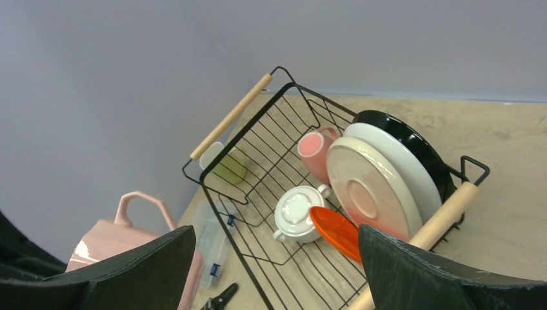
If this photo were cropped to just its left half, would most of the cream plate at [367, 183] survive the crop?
No.
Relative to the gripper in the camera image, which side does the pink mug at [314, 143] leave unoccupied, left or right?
Left.
